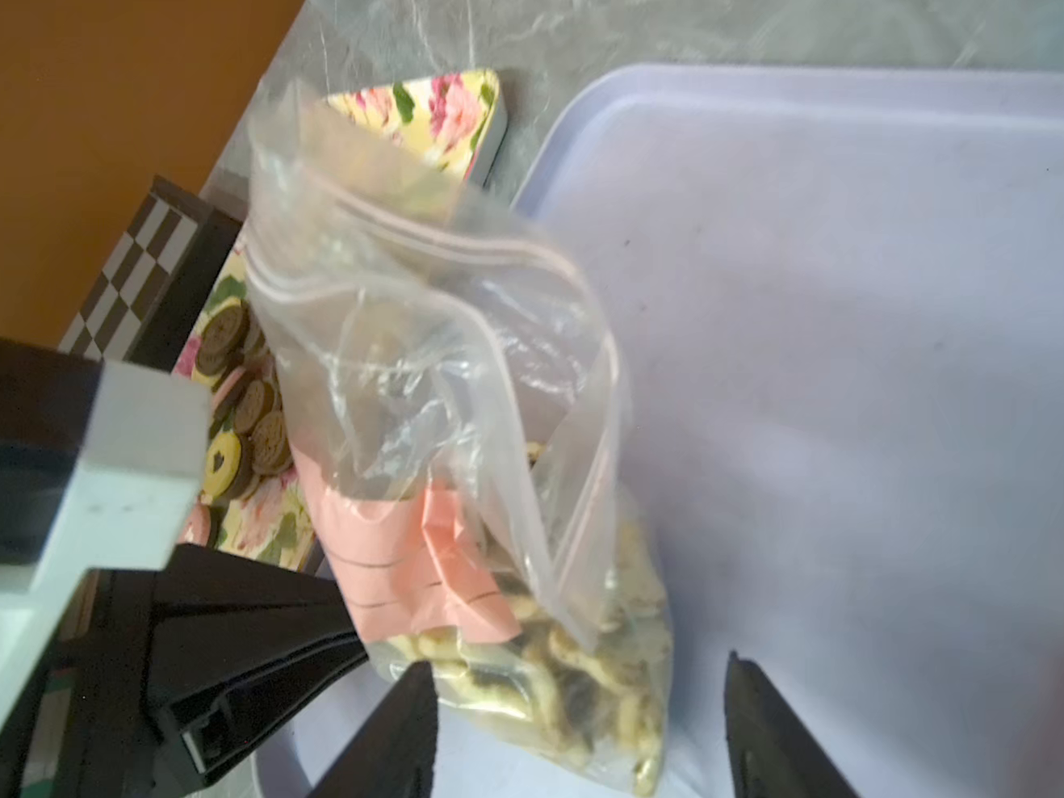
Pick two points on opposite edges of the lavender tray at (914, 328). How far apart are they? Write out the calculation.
Actual size ~ 20.1 cm
Opposite edges: (683, 780), (975, 72)
Size in the image = sqrt((975 - 683)**2 + (780 - 72)**2) = 766 px
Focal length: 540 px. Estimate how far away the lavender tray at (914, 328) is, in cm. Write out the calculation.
Distance from the camera = focal length * actual size / size in the image = 540 * 20.1 / 766 = 14.2 cm
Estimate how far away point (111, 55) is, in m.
0.479
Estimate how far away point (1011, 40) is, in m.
0.165
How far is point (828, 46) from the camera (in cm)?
19.8
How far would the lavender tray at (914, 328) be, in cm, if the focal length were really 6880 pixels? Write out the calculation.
Distance from the camera = focal length * actual size / size in the image = 6880 * 20.1 / 766 = 180.5 cm
